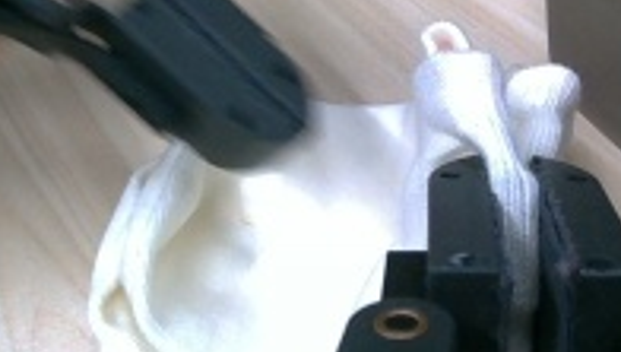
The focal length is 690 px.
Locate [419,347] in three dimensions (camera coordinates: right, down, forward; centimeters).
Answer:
(1.0, 1.6, 6.5)

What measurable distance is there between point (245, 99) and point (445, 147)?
1.54 inches

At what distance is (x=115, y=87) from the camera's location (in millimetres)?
133

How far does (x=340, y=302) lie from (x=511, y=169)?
0.067 meters

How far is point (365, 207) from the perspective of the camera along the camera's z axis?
0.539 ft

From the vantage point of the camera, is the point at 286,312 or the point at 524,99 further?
the point at 286,312

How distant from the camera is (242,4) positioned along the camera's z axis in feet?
0.802

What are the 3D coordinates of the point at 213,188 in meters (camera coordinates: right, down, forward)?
(-0.022, 0.003, 0.172)

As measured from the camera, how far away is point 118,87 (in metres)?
0.132

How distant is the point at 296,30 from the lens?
230mm

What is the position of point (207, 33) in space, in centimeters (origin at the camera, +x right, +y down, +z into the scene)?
(-1.8, -2.6, 13.0)

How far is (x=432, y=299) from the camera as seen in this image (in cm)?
7.4

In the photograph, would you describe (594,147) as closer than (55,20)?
No

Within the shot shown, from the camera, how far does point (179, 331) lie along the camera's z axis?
162mm

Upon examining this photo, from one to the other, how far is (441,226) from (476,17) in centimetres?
14.7

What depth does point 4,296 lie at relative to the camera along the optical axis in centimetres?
20.1

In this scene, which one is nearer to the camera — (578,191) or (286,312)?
(578,191)

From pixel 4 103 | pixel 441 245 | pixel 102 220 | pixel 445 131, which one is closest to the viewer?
pixel 441 245

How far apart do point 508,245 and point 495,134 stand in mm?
22

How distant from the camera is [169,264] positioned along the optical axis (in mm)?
169

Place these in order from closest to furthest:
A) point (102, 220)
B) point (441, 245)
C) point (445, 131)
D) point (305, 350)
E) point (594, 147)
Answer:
point (441, 245)
point (445, 131)
point (305, 350)
point (594, 147)
point (102, 220)
